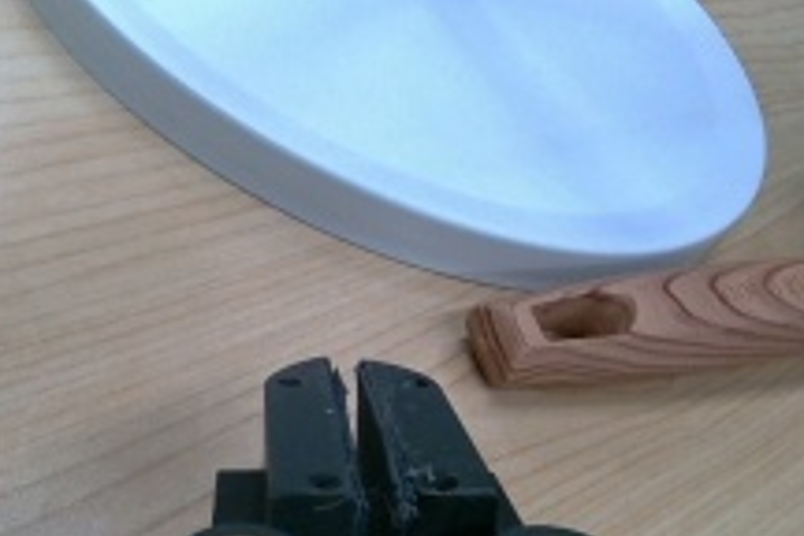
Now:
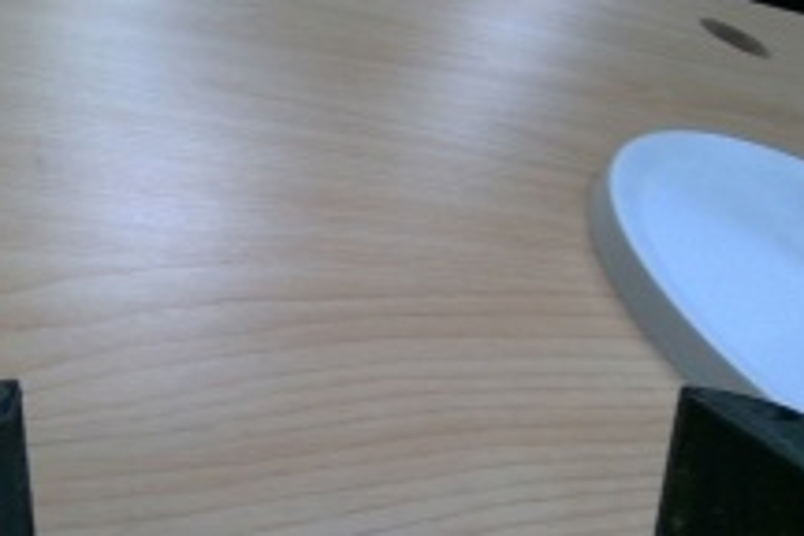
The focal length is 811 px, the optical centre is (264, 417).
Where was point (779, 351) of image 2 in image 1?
[231, 16]
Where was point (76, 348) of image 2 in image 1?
out of view
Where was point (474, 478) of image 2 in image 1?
out of view
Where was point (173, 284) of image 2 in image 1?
out of view
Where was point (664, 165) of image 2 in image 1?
out of view
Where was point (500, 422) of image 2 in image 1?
out of view
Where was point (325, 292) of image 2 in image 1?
out of view
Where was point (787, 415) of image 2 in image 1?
on the gripper
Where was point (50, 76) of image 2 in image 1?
out of view
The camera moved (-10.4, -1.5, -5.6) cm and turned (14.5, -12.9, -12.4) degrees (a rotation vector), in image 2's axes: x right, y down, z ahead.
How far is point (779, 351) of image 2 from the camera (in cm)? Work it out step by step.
Same point in image 1: (231, 16)
Lens distortion: small
With the camera's turn undone = (231, 16) rotated by (-14.5, 12.9, 12.4) degrees = (471, 261)
Shift in x = 471 - 779 = -308 px
Pixels from centre = 471 - 264 = 207 px
Depth = (focal length * move right - pixels from centre * move ahead) / shift = (811 * (-10.4) - 207 * (-5.6)) / (-308) = (-8434.4 - (-1159.2)) / (-308) = -7275.2 / (-308) = 23.6 cm
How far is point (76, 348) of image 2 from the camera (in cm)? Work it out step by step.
Same point in image 1: out of view, so can't triangulate
Depth by eye ≈ 16.8 cm
